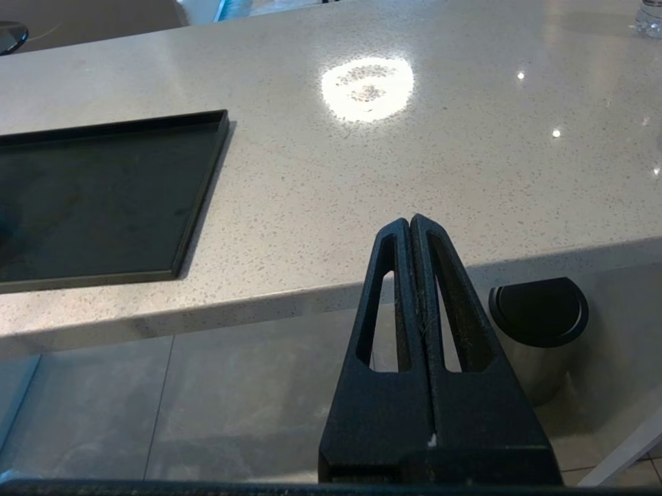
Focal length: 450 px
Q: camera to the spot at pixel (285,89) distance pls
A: 58 centimetres.
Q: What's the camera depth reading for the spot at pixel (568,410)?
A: 99 centimetres.
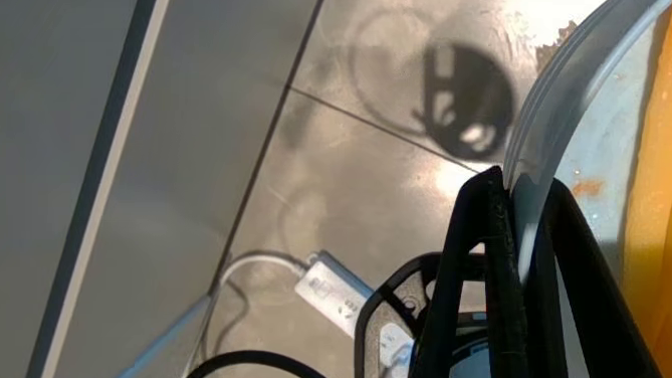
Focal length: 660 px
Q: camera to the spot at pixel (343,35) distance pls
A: 79 centimetres.
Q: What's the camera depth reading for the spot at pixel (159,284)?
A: 61 centimetres.
